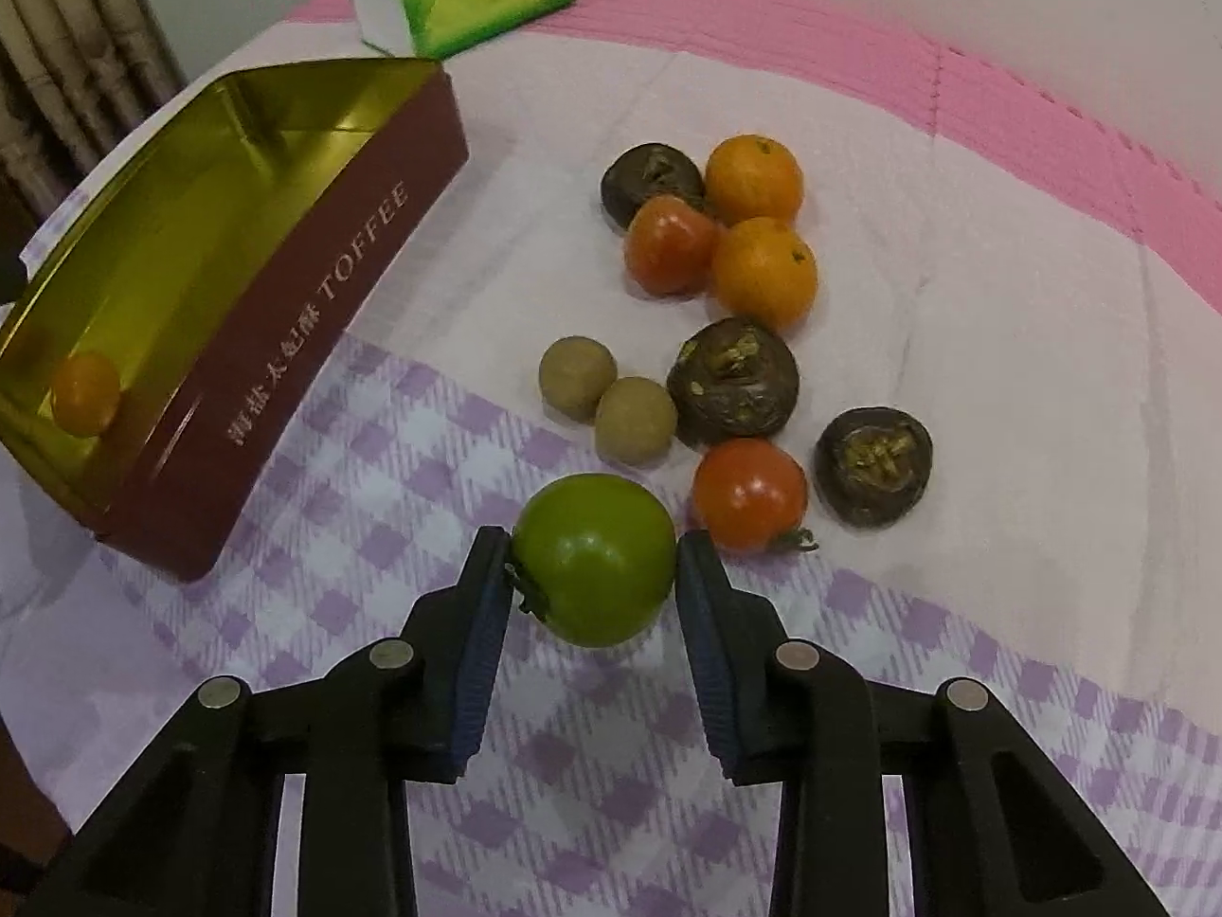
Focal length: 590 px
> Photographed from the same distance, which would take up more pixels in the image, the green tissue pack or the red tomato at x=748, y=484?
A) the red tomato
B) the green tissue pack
B)
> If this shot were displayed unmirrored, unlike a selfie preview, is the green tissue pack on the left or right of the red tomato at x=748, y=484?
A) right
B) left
B)
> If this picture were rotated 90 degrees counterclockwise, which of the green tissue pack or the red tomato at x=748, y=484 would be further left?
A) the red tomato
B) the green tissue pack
B)
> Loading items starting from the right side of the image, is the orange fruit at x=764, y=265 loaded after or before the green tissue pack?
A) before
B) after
A)
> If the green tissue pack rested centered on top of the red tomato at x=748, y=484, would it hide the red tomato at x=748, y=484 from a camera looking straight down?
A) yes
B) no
A)
